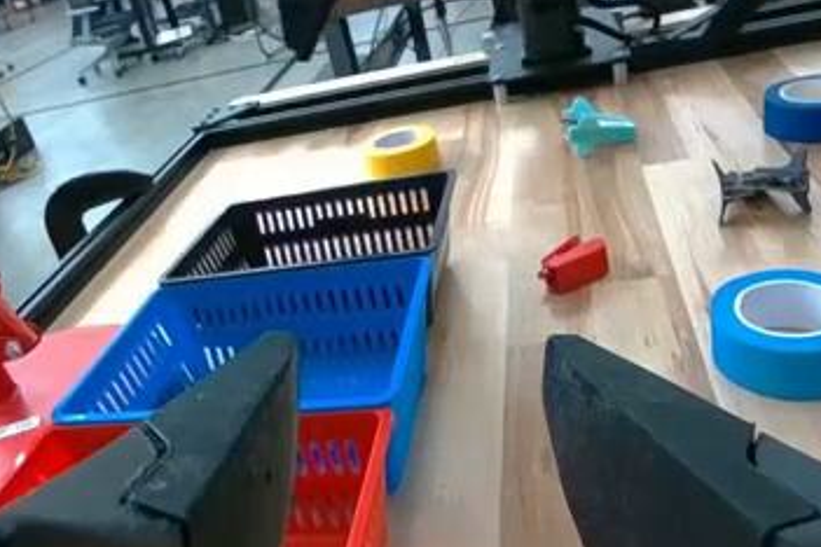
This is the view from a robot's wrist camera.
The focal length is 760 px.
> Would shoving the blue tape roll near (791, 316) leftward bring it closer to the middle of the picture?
yes
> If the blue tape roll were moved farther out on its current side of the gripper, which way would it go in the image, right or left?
right
